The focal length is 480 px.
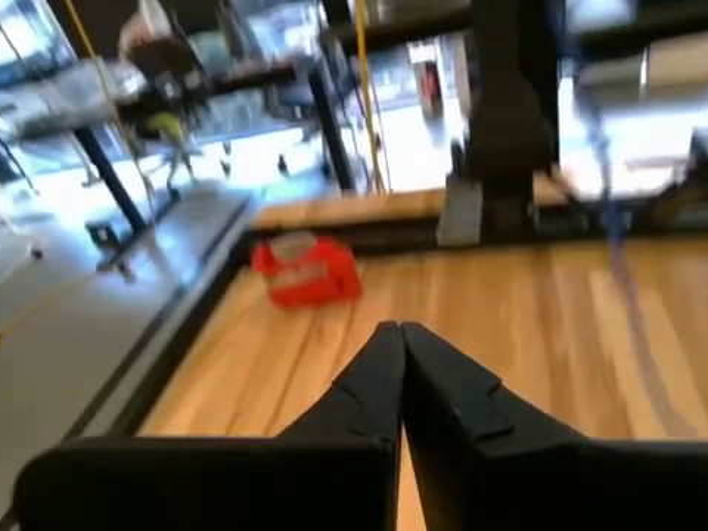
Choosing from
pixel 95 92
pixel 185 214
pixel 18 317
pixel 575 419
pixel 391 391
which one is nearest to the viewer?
pixel 391 391

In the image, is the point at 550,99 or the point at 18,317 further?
the point at 18,317

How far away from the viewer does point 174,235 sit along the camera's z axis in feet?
9.449

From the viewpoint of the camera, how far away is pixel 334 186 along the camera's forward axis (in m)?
2.864

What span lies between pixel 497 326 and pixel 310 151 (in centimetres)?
297.6

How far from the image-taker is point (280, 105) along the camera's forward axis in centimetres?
300.9

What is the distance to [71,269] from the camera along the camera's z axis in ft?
9.343

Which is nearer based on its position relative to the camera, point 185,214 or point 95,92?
point 95,92

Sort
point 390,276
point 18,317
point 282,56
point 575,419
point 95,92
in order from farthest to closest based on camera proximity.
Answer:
point 18,317
point 95,92
point 282,56
point 390,276
point 575,419

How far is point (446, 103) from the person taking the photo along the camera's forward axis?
3.347m

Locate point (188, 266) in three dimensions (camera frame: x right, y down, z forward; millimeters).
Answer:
(-886, 4, 2531)

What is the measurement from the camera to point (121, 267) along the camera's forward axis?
2.702 metres

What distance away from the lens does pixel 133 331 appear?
2.155 m

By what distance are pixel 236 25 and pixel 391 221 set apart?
5.734ft

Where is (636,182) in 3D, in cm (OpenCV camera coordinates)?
(34.9, -10.3, 59.0)

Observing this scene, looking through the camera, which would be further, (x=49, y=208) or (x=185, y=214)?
(x=49, y=208)

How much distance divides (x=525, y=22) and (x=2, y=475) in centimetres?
205.7

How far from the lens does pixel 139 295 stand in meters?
2.408

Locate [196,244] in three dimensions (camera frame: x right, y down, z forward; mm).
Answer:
(-899, -122, 2717)

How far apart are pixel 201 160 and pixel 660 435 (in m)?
3.645

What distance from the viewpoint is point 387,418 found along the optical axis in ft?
0.212

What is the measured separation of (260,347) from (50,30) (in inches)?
153.80

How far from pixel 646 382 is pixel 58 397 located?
213.2cm
